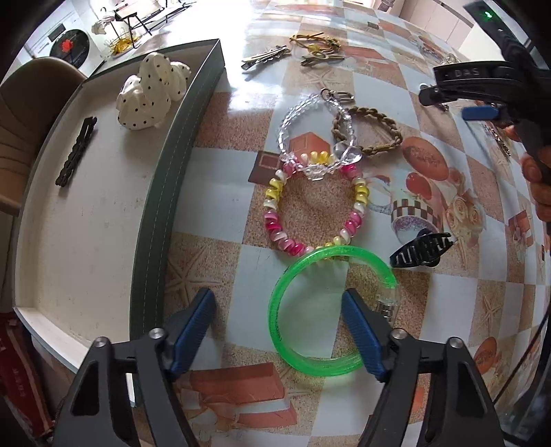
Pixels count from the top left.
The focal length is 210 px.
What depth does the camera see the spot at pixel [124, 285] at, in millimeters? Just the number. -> 116
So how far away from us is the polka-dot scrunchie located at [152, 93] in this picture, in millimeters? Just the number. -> 110
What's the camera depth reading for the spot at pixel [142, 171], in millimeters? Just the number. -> 132
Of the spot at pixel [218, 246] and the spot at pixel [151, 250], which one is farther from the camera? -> spot at pixel [218, 246]
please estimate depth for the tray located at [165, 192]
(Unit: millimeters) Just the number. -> 112
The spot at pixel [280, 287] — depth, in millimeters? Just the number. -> 108
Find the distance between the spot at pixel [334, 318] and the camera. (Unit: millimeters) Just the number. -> 118
